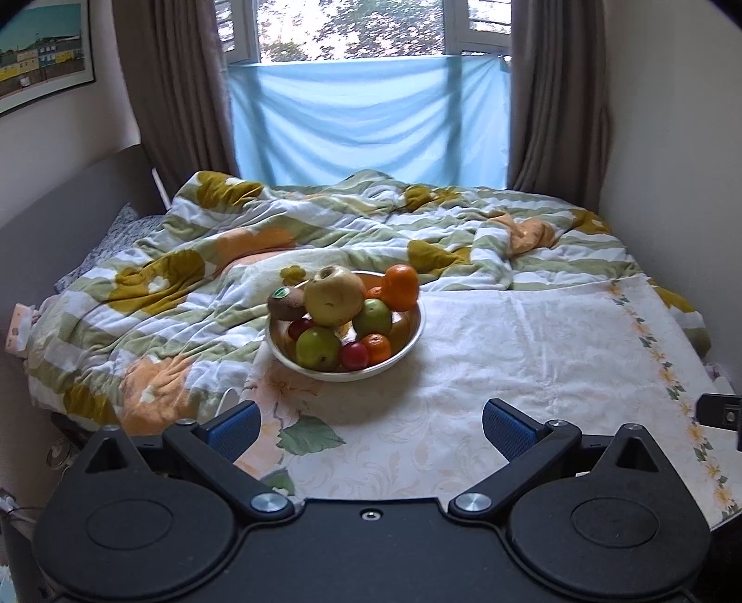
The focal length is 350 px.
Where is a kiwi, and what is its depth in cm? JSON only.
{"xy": [286, 304], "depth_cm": 39.0}
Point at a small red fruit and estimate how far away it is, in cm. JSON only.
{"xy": [354, 355], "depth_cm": 35.8}
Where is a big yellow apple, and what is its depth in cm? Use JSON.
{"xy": [334, 302], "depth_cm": 36.2}
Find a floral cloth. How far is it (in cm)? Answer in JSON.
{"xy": [534, 353], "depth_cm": 39.8}
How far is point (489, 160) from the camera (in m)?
1.464
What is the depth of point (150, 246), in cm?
93.3
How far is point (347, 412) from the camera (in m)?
0.355
